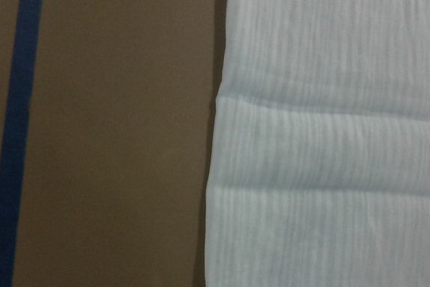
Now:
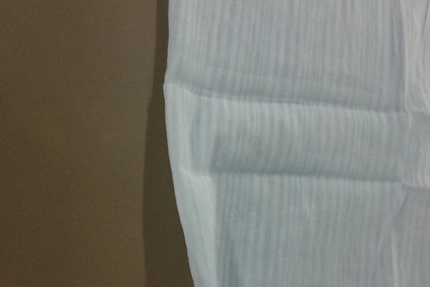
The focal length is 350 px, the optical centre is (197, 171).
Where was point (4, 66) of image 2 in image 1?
[61, 80]
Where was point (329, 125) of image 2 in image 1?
[395, 138]
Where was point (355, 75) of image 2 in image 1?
[420, 84]
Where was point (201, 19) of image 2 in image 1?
[261, 28]
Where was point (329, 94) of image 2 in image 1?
[394, 105]
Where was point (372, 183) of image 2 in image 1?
out of view
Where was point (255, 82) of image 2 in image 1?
[317, 93]
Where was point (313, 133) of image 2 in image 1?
[378, 147]
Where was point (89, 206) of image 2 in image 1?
[148, 224]
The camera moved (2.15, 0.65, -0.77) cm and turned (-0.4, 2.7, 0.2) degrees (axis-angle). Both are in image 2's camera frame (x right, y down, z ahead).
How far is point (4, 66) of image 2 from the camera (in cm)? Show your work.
In image 1: (61, 80)
Lens distortion: small
With the camera's turn undone = (61, 80) rotated by (0.4, -2.7, -0.2) degrees = (41, 76)
Disparity in x = 41 - 4 = 37 px
Pixels from centre = 41 - 197 = -156 px
Depth = (focal length * move right - pixels from centre * move ahead) / disparity = (350 * 2.15 - (-156) * (-0.77)) / 37 = (752.5 - 120.12) / 37 = 632.38 / 37 = 17.1 cm
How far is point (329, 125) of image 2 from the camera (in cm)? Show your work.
In image 1: (395, 138)
Lens distortion: small
With the camera's turn undone = (395, 138) rotated by (0.4, -2.7, -0.2) degrees = (374, 136)
Disparity in x = 374 - 329 = 45 px
Pixels from centre = 374 - 197 = 177 px
Depth = (focal length * move right - pixels from centre * move ahead) / disparity = (350 * 2.15 - 177 * (-0.77)) / 45 = (752.5 - (-136.29)) / 45 = 888.79 / 45 = 19.8 cm
